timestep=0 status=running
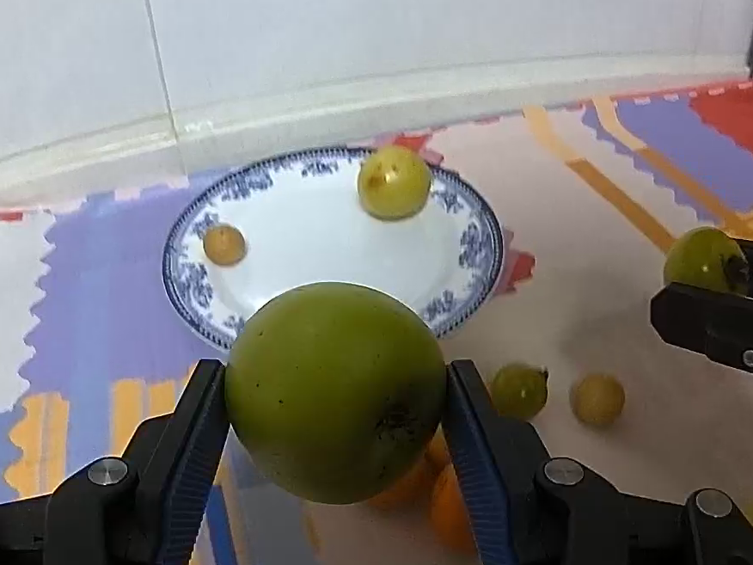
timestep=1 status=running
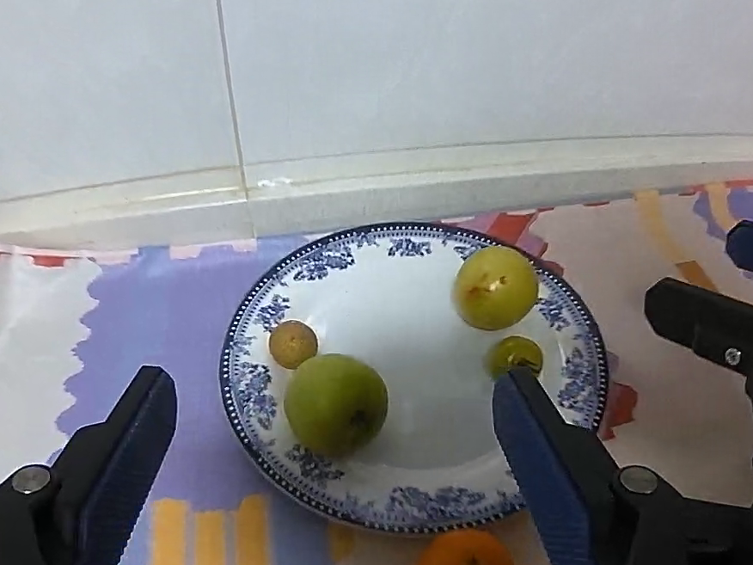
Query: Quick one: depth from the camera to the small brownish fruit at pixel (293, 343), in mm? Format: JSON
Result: {"value_mm": 281}
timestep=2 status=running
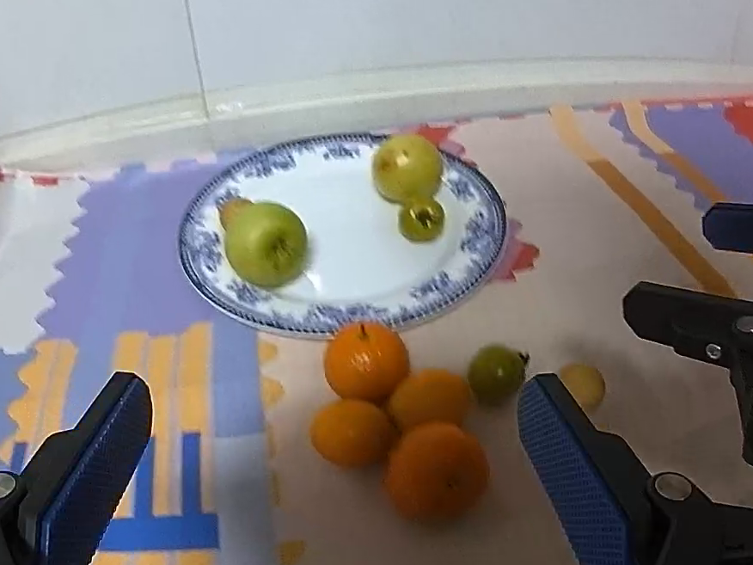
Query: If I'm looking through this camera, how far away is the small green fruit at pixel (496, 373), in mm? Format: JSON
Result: {"value_mm": 231}
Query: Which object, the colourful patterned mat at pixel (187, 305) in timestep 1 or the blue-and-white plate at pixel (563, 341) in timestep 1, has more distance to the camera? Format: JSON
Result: {"value": "colourful patterned mat"}
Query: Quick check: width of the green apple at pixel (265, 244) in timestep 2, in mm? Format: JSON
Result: {"value_mm": 50}
